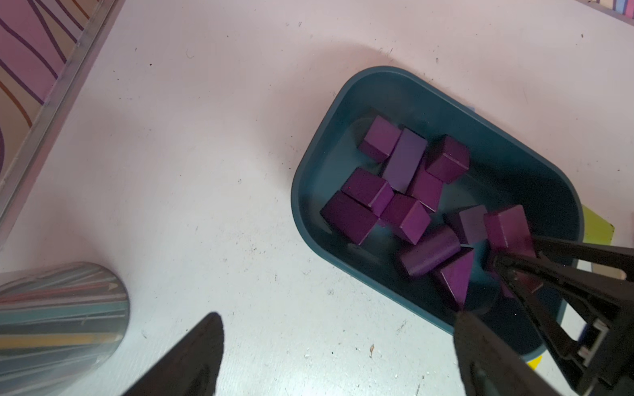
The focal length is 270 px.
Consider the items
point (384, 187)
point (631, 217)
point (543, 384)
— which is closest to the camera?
point (543, 384)

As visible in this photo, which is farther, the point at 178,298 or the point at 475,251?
the point at 475,251

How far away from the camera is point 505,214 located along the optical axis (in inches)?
8.45

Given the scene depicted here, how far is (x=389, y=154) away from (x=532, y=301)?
14.8 centimetres

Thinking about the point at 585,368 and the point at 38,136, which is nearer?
the point at 585,368

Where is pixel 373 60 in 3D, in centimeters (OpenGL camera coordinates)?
(6.4, 14.6, -29.2)

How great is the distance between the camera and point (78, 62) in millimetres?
305

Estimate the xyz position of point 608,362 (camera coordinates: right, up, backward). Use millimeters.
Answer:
(152, -80, -135)

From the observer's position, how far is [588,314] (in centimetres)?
15.0

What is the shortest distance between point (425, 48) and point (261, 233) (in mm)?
270

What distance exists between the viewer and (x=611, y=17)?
333 mm

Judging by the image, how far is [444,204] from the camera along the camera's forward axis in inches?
11.01

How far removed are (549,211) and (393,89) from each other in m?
0.188

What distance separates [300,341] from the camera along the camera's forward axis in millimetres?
257

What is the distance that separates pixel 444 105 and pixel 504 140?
0.061 m

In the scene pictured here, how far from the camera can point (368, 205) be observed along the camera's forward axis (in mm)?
243

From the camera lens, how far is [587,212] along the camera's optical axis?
0.913 ft

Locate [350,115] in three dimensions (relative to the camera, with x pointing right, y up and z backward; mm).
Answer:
(34, 80, -269)

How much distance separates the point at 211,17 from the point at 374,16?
7.09 inches

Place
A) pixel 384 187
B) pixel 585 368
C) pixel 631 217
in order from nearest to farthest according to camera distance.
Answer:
pixel 585 368 → pixel 384 187 → pixel 631 217

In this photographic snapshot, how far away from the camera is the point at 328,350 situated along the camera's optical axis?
258 mm

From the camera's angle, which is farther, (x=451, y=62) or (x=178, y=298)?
(x=451, y=62)

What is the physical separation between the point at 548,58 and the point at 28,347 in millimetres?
544
